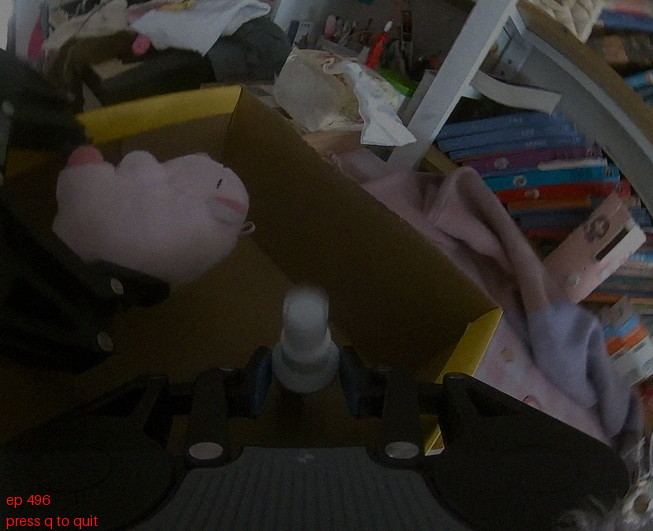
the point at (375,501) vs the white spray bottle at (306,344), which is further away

the white spray bottle at (306,344)

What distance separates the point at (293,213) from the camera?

236 millimeters

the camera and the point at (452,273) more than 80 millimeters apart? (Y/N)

Y

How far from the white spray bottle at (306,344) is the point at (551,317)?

333 millimeters

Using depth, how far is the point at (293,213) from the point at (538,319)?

297 millimeters

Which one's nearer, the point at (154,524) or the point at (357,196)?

the point at (154,524)

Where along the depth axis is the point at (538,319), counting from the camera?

323 millimeters

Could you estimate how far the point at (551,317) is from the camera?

314 millimeters

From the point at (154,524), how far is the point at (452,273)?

177 millimeters

